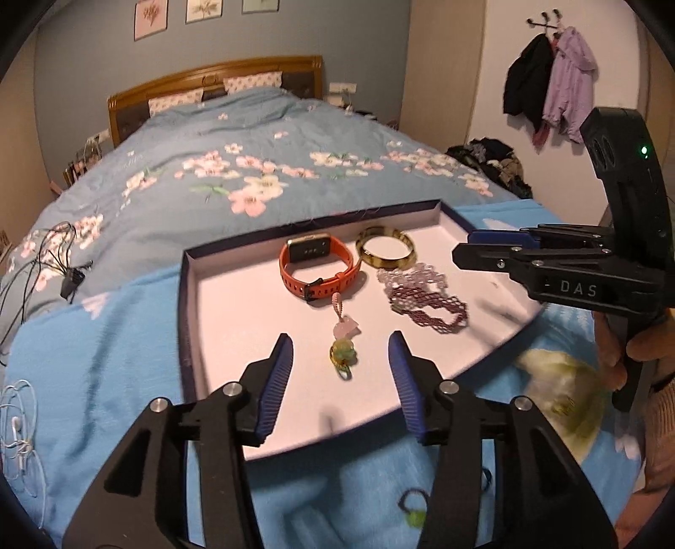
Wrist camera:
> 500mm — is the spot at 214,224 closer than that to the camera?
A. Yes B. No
A
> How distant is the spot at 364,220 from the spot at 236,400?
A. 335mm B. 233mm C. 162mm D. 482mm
B
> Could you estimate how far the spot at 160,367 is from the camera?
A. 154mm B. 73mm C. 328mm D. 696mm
A
